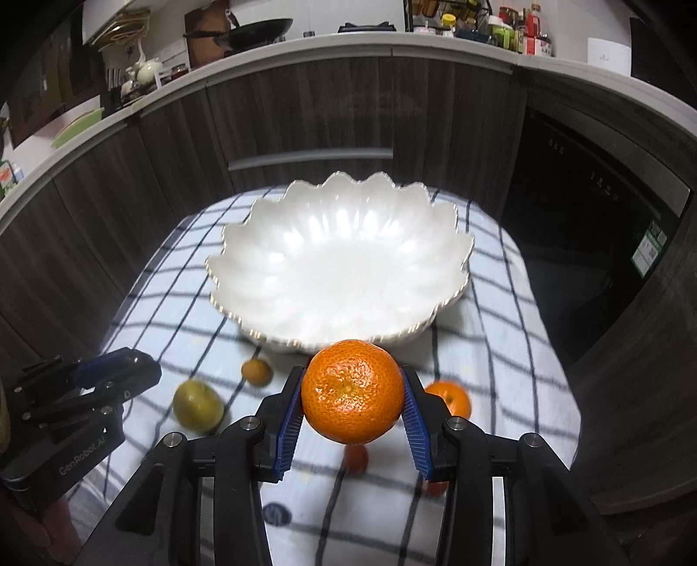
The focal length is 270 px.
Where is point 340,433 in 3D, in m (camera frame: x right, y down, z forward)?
(-0.005, 0.048, 0.088)

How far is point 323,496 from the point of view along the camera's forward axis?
0.167 m

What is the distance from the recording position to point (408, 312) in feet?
0.846

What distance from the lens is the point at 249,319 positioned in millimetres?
247

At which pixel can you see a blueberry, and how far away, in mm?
(277,515), 147 mm

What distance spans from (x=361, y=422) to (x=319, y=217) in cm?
32.6

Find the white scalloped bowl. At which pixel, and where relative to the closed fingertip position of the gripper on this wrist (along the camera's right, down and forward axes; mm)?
(449, 244), offset (105, -98, 146)

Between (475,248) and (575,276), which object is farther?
(575,276)

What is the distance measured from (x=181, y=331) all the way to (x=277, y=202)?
0.214 m

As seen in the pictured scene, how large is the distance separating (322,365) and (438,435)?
0.051m

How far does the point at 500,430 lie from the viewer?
0.574 ft

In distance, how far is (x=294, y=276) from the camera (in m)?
0.321

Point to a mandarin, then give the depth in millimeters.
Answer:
(352, 391), 92 millimeters

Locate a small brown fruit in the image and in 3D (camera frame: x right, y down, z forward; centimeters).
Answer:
[256,371], at (-8.7, 6.4, 22.5)

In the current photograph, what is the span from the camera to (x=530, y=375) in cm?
20.9

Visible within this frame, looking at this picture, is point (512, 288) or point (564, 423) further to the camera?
point (512, 288)

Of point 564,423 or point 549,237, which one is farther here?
point 549,237

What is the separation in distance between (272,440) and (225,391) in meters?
0.201

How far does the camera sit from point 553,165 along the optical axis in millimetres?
454

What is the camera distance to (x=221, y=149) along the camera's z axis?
2.484 ft

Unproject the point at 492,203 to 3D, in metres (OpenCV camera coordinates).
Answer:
(0.502, -0.351, 0.825)

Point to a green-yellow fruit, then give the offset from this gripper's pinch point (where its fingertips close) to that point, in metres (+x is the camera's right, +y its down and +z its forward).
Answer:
[198,405], offset (-0.127, 0.049, 0.052)
